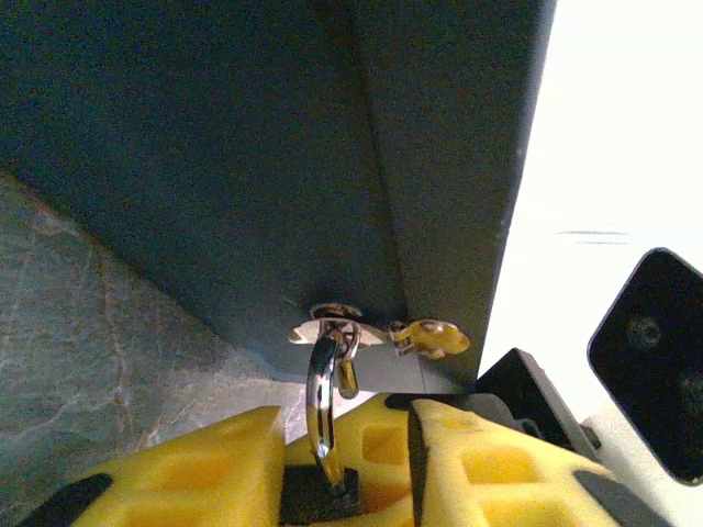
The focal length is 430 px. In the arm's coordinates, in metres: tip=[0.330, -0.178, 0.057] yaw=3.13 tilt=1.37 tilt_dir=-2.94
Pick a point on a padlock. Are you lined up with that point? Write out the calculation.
Padlock: at (321, 384)
Going straight down, the gripper lands at: (161, 401)
Offset right in the image ≈ -0.008 m (measured in the arm's xy plane; from this camera angle, the point appears right of the landing spot)
Offset up in the image ≈ 0.013 m
Image right, in the arm's axes = (cos(yaw), sin(yaw)) = (cos(3.13), sin(3.13)) = (-1.000, 0.012)
Image up, in the arm's axes = (-sin(yaw), cos(yaw)) = (-0.012, -1.000)
Move = offset right × image right + offset up × image up = -0.008 × (-1.000, 0.012) + 0.013 × (-0.012, -1.000) = (0.008, -0.013) m
New position = tip + move = (0.330, -0.178) + (0.008, -0.013) = (0.338, -0.191) m
Length of the move = √(0.008² + (-0.013)²) = 0.015 m
Lined up (within 0.02 m)? 0.015 < 0.02, so yes
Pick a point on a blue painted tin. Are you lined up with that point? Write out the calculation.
Blue painted tin: at (220, 165)
Going straight down, the gripper lands at: (161, 401)
Offset right in the image ≈ -0.027 m (measured in the arm's xy plane; from this camera angle, the point appears right of the landing spot)
Offset up in the image ≈ 0.055 m
Image right, in the arm's axes = (cos(yaw), sin(yaw)) = (cos(3.13), sin(3.13)) = (-1.000, 0.012)
Image up, in the arm's axes = (-sin(yaw), cos(yaw)) = (-0.012, -1.000)
Move = offset right × image right + offset up × image up = -0.027 × (-1.000, 0.012) + 0.055 × (-0.012, -1.000) = (0.026, -0.055) m
New position = tip + move = (0.330, -0.178) + (0.026, -0.055) = (0.356, -0.233) m
Length of the move = √(0.026² + (-0.055)²) = 0.061 m
Lined up (within 0.02 m)? 0.061 ≥ 0.02, so no
